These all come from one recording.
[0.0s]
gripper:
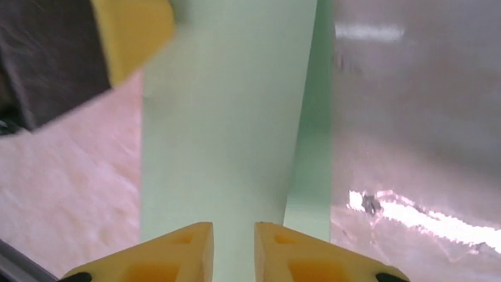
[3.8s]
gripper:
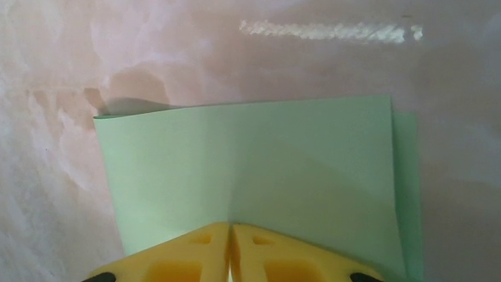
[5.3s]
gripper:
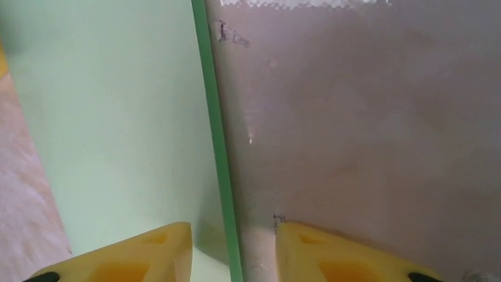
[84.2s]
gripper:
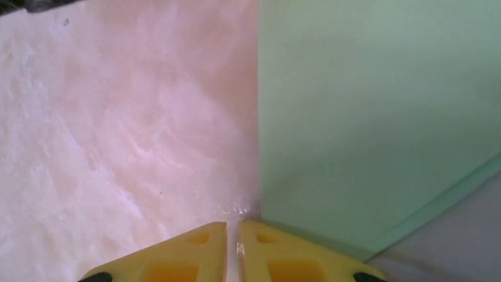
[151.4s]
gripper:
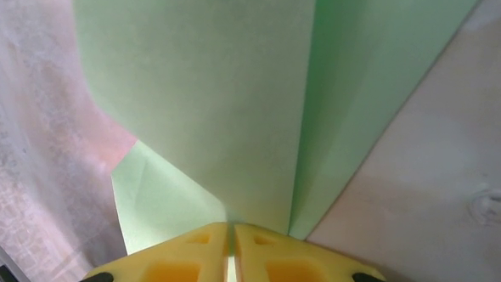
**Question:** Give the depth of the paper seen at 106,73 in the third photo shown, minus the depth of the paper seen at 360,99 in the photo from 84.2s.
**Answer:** 2.9 centimeters

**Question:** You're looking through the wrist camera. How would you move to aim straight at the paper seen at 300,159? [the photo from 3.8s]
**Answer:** 1.4 centimeters right, 3.1 centimeters up

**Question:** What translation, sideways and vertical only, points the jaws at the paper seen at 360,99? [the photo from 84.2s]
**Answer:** 2.8 centimeters right, 4.2 centimeters up

